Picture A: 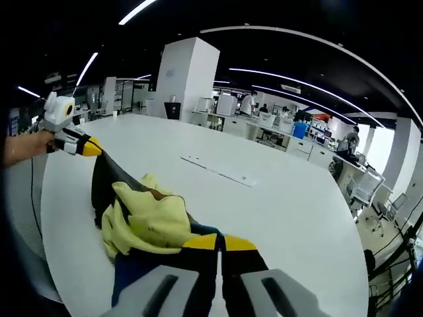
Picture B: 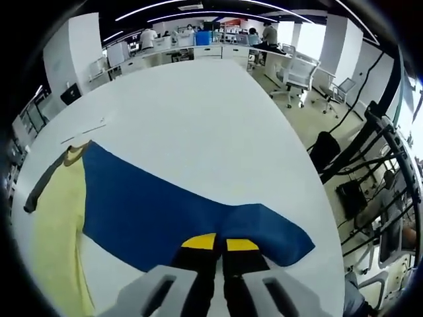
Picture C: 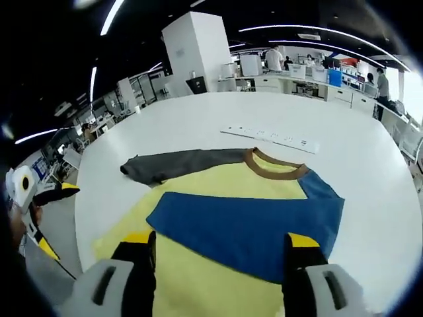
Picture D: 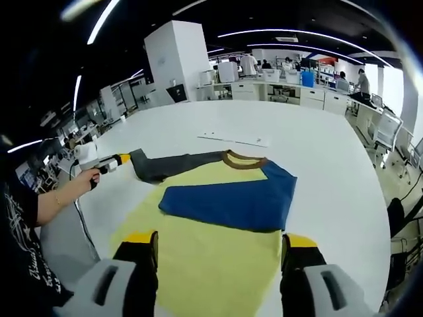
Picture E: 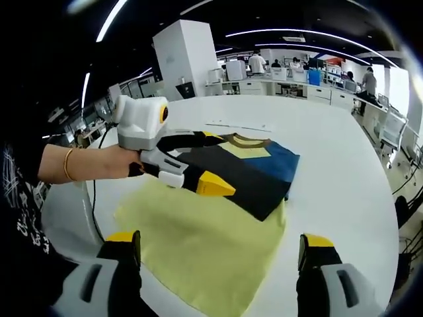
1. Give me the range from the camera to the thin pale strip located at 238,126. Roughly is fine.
~0.5 m
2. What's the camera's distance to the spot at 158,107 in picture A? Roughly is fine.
~1.8 m
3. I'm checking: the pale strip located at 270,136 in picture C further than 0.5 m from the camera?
no
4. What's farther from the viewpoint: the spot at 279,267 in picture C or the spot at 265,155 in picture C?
the spot at 265,155 in picture C
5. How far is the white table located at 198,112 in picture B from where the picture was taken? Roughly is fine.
~0.3 m
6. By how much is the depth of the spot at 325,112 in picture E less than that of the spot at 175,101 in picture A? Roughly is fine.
2.1 m
